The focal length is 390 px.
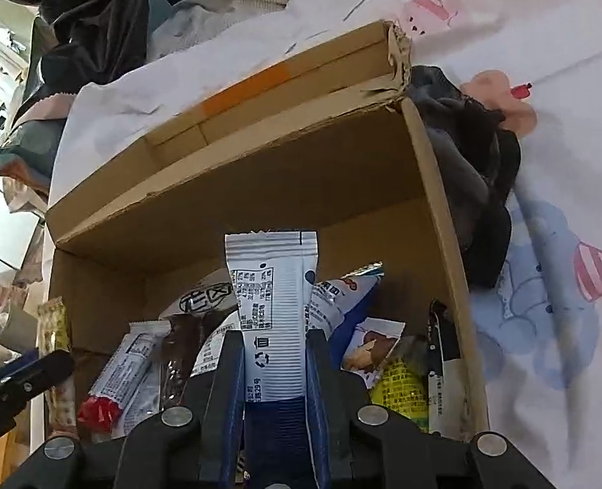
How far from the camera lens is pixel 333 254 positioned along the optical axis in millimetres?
272

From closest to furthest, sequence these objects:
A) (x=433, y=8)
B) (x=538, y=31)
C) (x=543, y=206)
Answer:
(x=543, y=206)
(x=538, y=31)
(x=433, y=8)

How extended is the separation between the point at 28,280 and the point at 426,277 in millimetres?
2573

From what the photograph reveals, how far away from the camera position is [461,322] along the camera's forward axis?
130 mm

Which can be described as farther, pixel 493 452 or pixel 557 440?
pixel 557 440

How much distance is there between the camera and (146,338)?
27.1 cm

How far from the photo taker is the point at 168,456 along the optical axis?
0.07 metres

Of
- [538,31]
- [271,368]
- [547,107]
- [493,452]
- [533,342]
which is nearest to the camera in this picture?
[493,452]

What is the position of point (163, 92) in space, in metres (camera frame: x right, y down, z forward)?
(-0.234, -0.263, 0.606)

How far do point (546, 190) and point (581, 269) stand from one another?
0.06 metres

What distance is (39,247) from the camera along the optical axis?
2.23 metres

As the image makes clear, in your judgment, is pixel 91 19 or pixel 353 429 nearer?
pixel 353 429

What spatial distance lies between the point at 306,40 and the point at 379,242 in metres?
0.39

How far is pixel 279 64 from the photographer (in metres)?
0.34

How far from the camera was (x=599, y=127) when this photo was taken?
212mm

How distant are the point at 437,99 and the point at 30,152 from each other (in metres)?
0.56

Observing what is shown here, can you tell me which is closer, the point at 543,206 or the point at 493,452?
the point at 493,452

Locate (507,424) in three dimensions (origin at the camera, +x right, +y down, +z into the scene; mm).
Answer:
(117, 100, 180)

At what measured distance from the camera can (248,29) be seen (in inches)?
27.00

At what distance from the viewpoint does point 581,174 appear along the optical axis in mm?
211

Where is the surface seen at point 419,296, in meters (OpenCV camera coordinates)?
(0.074, 0.032, 0.234)

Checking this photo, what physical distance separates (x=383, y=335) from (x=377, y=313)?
0.05m

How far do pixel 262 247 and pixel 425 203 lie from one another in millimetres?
162
